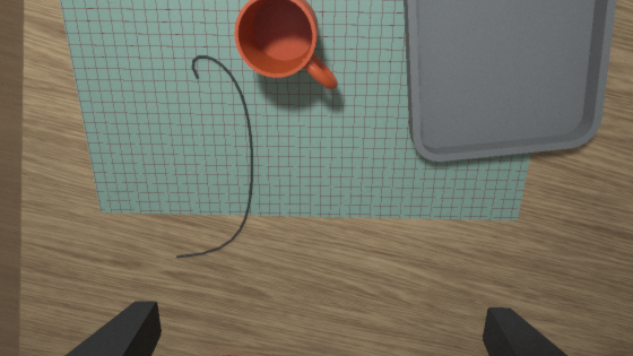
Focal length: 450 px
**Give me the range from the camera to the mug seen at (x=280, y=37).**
About 435 mm.

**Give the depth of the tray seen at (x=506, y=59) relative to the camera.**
About 438 mm.

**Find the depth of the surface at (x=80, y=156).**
About 493 mm.

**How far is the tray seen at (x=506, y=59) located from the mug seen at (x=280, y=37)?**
About 223 mm.

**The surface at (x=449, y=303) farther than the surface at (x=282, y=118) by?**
About 87 mm.

